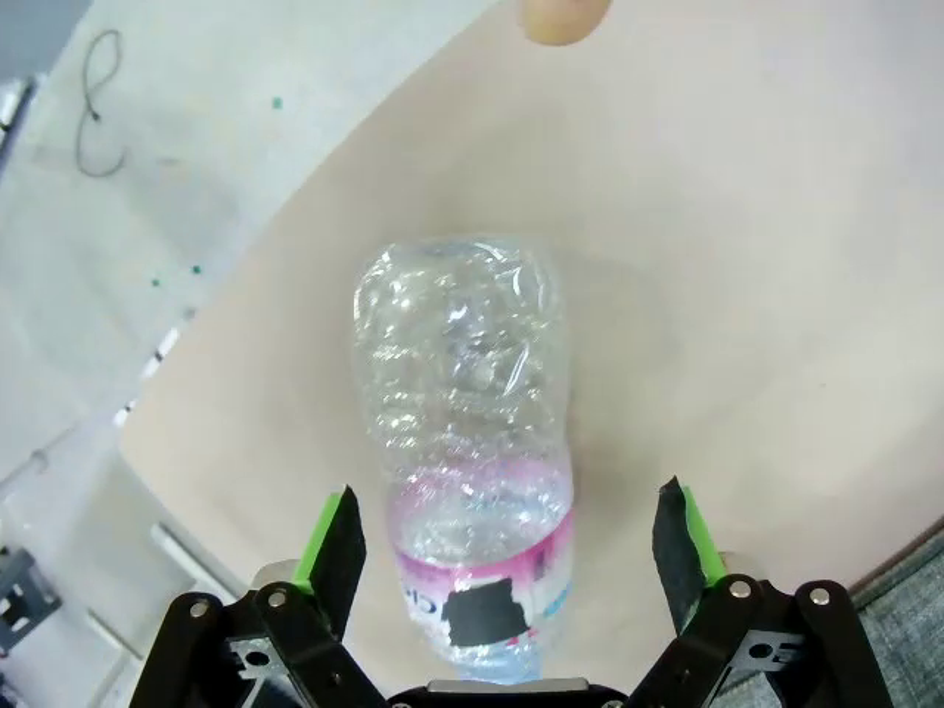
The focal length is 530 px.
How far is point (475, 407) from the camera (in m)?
0.127
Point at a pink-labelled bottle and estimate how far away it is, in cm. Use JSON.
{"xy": [469, 457], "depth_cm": 13.0}
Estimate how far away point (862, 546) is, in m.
0.179
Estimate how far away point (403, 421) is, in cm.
12.7
